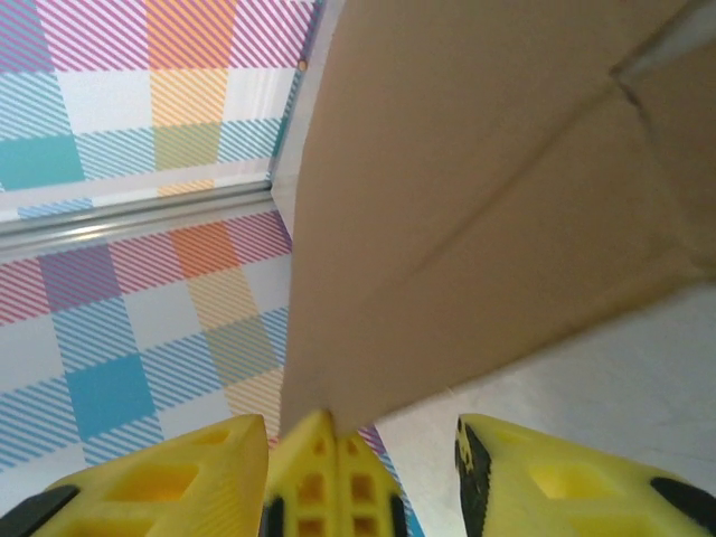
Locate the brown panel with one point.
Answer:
(481, 201)

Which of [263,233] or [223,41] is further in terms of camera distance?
[263,233]

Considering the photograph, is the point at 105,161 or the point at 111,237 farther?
the point at 111,237

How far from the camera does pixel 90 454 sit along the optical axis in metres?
0.523

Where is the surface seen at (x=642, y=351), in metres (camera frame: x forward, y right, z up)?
(0.257, 0.171, -0.048)

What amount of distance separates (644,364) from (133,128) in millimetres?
567

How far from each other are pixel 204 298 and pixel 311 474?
54.7 centimetres

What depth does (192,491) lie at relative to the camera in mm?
62

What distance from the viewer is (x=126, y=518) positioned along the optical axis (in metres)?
0.057

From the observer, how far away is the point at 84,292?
1.975 ft

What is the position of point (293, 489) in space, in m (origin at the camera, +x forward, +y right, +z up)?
(0.144, -0.019, -0.072)

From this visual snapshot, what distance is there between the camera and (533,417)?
34.3cm

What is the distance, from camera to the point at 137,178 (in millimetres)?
613

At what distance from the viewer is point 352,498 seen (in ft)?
0.502

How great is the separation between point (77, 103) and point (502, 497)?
0.561 meters

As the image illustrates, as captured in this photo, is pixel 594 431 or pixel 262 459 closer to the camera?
pixel 262 459

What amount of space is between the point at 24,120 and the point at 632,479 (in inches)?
23.25

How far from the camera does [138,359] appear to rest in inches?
23.14
